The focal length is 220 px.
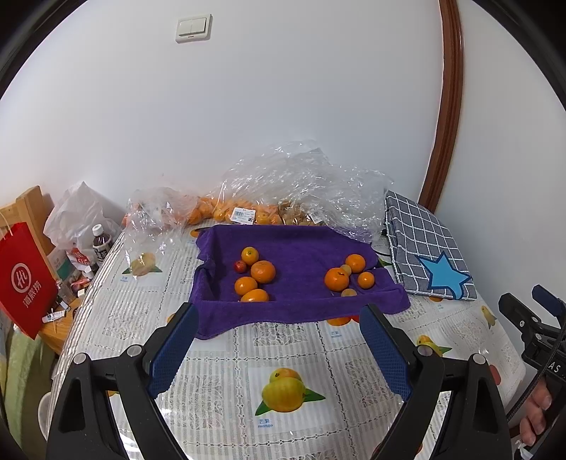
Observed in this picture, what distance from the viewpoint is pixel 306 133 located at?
1.740ft

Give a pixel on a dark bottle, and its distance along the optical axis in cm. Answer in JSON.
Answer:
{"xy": [100, 242], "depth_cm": 40.7}

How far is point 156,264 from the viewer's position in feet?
1.26

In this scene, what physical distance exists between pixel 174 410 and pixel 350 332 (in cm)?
27.5

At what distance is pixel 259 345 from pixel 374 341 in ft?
0.73

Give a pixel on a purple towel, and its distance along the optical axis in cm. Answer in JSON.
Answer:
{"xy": [301, 255], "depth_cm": 44.5}

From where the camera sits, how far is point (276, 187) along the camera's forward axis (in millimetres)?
540

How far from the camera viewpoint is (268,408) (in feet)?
0.67

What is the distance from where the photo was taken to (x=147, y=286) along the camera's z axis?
334 mm

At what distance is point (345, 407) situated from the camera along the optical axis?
208 mm

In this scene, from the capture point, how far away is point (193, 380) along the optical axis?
0.22m

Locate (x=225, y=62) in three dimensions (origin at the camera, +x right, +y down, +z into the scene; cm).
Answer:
(-13.5, -45.5, 38.5)

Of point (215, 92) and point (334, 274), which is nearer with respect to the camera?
point (334, 274)

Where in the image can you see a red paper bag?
(25, 276)

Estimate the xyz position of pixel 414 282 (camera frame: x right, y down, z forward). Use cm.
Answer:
(27.0, 7.3, 37.3)

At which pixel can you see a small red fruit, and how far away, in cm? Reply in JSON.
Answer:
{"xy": [240, 266], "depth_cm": 37.8}

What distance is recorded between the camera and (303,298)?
354 mm

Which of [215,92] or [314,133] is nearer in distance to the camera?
[215,92]

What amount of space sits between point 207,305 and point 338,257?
0.28 metres

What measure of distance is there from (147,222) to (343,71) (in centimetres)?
61.9

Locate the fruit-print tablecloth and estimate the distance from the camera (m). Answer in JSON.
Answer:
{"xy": [226, 371], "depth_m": 0.241}

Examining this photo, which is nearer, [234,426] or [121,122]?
[234,426]
